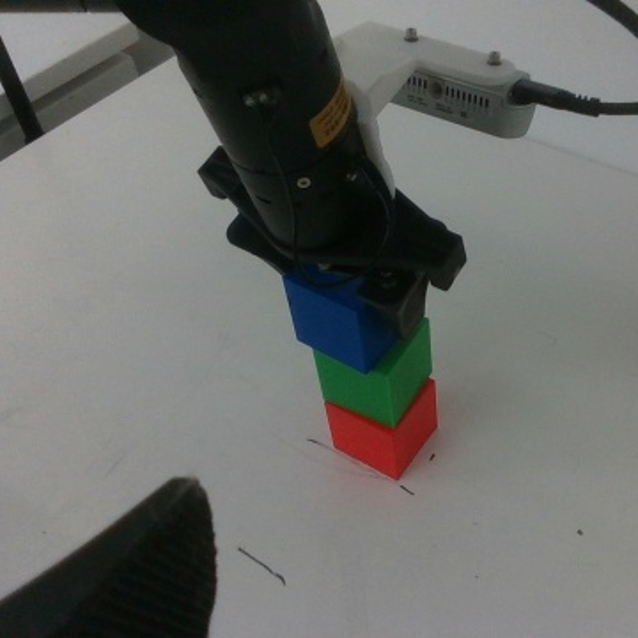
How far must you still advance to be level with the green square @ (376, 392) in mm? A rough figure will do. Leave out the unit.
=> 314
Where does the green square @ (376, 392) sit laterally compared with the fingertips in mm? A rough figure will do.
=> left by 30
